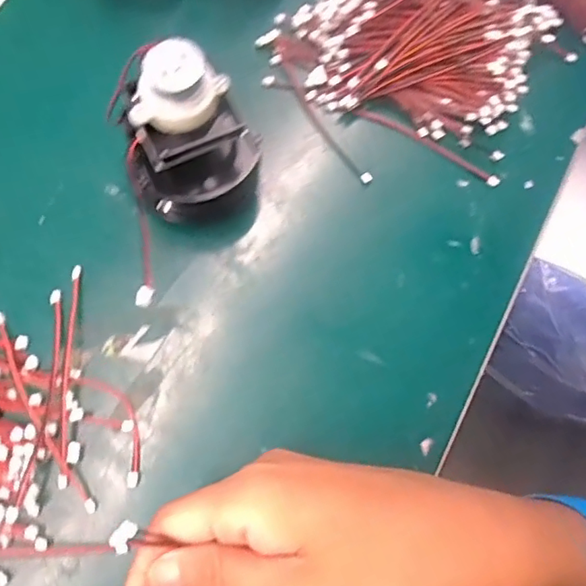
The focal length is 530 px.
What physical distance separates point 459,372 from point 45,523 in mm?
214

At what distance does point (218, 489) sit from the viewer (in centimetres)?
19.7

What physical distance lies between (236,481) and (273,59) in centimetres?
23.8

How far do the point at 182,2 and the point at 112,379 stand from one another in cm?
22.8

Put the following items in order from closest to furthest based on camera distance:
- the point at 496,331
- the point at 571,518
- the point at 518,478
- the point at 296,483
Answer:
the point at 296,483 < the point at 571,518 < the point at 496,331 < the point at 518,478

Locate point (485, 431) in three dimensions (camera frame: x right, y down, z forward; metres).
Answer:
(0.311, 0.223, 0.851)

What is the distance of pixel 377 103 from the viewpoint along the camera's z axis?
0.310 meters

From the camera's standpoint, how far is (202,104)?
0.749 ft

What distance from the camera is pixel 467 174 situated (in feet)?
0.991

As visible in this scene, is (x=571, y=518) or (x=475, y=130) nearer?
(x=571, y=518)

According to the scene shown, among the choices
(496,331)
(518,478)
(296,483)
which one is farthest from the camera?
(518,478)

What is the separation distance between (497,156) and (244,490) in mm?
229

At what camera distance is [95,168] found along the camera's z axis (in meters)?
0.292

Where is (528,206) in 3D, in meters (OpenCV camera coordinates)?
(0.135, -0.050, 0.302)

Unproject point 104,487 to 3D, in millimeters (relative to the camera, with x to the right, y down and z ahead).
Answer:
(-90, 93, 251)

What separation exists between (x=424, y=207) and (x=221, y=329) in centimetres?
13.2

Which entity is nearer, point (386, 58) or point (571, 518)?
point (571, 518)

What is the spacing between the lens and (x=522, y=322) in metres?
0.506

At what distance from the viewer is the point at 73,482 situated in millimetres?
250

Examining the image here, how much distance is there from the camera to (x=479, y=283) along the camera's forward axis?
0.946 ft

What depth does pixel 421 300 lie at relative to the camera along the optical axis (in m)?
0.285

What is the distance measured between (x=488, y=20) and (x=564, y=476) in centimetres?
75.1

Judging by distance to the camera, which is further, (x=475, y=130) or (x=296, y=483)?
(x=475, y=130)
